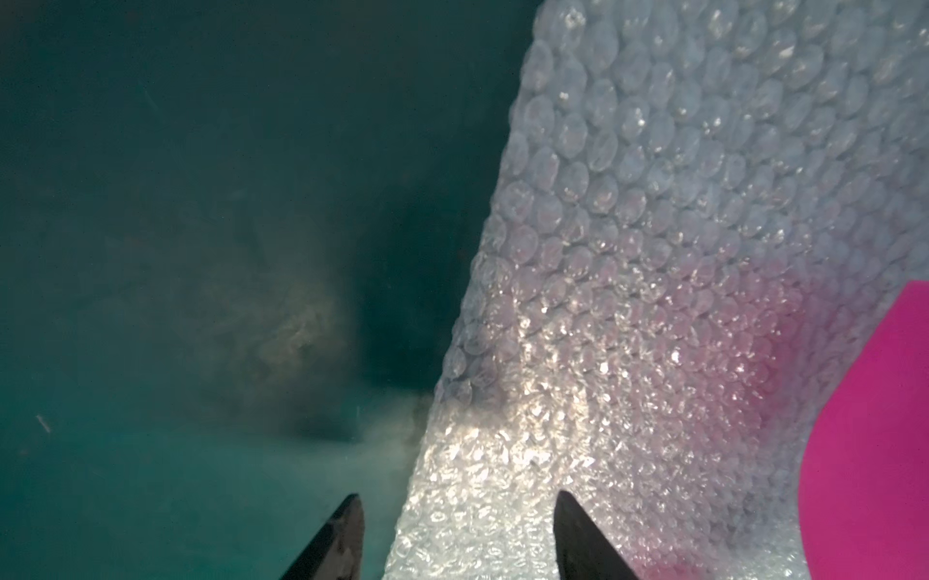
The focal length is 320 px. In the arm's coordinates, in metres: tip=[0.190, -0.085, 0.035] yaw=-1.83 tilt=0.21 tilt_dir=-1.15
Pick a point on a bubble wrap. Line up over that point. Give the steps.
Bubble wrap: pixel (653, 251)
Going straight down, the gripper lands at: (451, 433)
Gap right in the image ≈ 0.063 m
Gap up in the image ≈ 0.058 m
Image right, in the arm's axes = (cos(yaw), sin(yaw)) = (cos(-1.83), sin(-1.83)) = (-0.256, -0.967)
Image up, in the arm's axes = (-sin(yaw), cos(yaw)) = (0.967, -0.256)
Move = gap right · image right + gap up · image up = 0.063 · (-0.256, -0.967) + 0.058 · (0.967, -0.256) = (0.040, -0.076) m
Target = tip + move = (0.190, -0.085) + (0.040, -0.076) = (0.230, -0.161) m
Distance to move = √(0.040² + (-0.076)²) = 0.086 m
Lined up before moving (within 0.02 m)? 0.086 ≥ 0.02, so no
